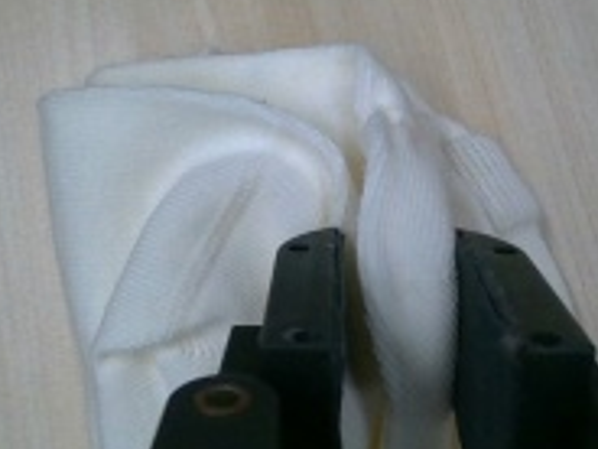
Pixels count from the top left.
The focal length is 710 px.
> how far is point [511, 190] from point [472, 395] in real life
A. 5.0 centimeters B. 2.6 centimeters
A
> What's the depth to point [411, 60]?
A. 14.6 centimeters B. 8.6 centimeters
A
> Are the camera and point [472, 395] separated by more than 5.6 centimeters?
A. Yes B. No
A
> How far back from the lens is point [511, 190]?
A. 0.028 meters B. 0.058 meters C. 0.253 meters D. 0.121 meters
D
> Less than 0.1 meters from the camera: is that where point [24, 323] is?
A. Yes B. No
B
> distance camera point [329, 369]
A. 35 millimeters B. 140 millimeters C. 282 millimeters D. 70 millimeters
D
